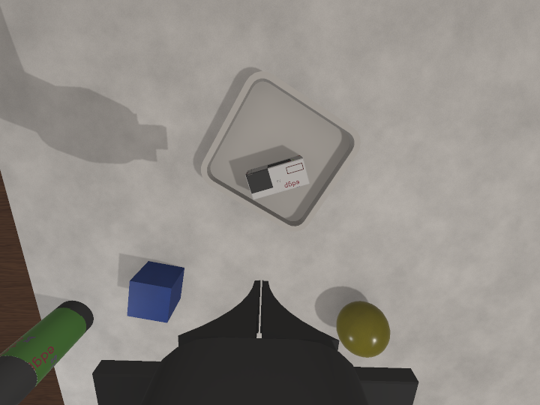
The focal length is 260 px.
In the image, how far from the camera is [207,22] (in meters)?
0.27

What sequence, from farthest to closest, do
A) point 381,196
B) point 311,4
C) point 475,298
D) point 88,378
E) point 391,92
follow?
point 88,378
point 475,298
point 381,196
point 391,92
point 311,4

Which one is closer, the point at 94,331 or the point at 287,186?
the point at 287,186

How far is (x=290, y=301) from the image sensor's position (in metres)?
0.35

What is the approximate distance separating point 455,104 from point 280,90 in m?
0.19

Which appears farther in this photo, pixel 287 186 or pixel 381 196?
pixel 381 196

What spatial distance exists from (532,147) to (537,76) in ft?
0.25

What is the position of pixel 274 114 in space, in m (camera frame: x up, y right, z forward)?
(0.096, 0.005, 0.289)

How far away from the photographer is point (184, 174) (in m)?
0.31

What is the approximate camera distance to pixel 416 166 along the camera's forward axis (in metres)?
0.31

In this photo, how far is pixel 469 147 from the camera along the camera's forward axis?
0.984ft

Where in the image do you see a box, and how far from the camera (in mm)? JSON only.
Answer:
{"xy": [277, 177], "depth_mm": 273}

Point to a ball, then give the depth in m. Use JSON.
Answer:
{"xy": [363, 329], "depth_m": 0.298}

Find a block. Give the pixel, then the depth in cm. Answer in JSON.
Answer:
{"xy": [155, 292], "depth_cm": 29.8}

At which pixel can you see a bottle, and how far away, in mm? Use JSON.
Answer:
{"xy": [41, 350], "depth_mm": 286}

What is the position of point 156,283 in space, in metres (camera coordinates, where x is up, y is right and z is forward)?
(-0.091, -0.129, 0.300)

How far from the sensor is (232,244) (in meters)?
0.33

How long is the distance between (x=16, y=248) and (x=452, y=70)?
1426mm

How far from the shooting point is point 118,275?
1.131 ft

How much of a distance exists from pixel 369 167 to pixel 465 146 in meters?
0.11

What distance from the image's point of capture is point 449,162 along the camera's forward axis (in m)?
0.30
